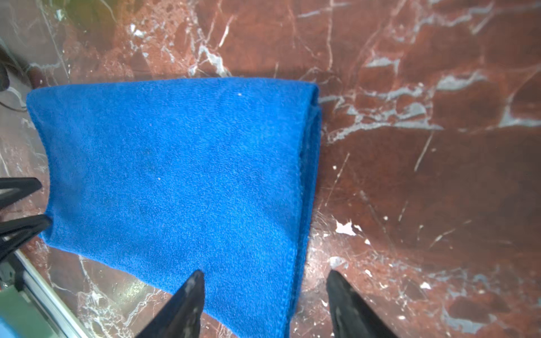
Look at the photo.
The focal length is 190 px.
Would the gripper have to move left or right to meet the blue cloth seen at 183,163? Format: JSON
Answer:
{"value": "left"}
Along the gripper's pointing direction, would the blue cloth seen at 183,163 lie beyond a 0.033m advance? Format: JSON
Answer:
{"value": true}
